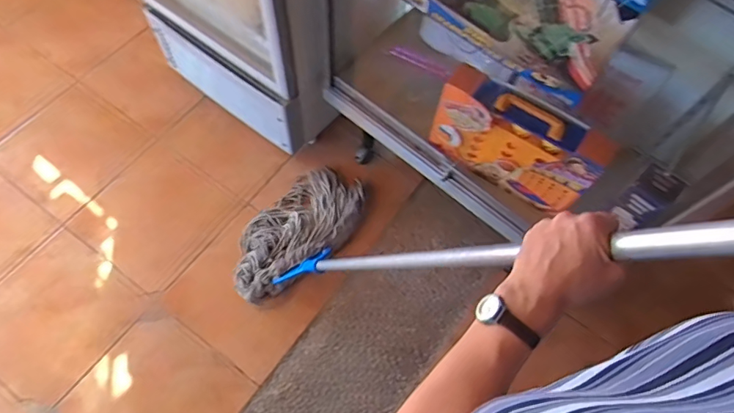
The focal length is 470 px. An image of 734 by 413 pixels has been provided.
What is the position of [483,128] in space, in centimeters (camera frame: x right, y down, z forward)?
(25.7, -17.0, 104.5)

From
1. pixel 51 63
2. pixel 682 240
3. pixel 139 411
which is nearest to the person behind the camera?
pixel 682 240

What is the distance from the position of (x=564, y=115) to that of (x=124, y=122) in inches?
53.09

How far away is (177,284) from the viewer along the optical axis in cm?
135.0

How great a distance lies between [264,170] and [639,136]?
106.5cm

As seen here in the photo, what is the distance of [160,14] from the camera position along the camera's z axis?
4.693ft

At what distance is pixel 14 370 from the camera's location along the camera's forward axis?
1.24 m

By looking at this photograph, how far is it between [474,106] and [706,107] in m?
0.50

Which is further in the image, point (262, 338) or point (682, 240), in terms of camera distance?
point (262, 338)

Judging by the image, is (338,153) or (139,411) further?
(338,153)

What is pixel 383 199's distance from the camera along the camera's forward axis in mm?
1482

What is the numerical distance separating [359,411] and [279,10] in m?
1.01

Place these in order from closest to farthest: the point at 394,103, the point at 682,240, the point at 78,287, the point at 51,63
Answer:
the point at 682,240 < the point at 78,287 < the point at 394,103 < the point at 51,63

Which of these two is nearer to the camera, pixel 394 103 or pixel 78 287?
pixel 78 287

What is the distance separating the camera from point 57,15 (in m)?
1.86

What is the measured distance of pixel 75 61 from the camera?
1.73 metres

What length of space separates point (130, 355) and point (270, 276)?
429 mm

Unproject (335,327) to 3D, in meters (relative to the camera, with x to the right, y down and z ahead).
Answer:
(-0.089, 0.344, 1.320)

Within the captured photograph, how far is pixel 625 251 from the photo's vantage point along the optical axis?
14.77 inches

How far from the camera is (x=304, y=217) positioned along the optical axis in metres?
1.43

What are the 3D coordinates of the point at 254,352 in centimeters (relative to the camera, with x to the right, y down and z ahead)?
(-31.1, 40.3, 128.0)

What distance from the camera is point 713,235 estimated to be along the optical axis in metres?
0.31

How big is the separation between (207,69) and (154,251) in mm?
576
